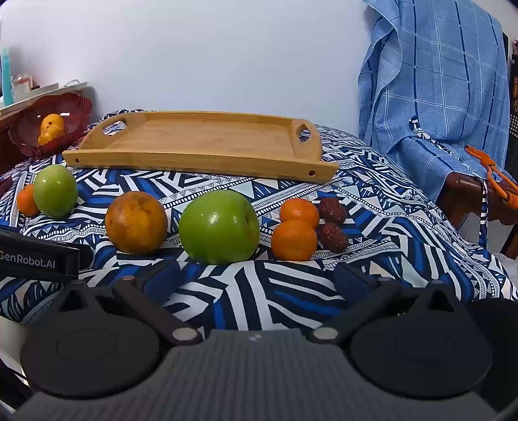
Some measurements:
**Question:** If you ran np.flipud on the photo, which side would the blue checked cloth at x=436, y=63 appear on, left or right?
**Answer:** Right

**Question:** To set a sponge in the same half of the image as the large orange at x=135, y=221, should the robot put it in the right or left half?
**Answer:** Left

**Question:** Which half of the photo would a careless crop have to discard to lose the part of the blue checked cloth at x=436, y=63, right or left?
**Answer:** Right

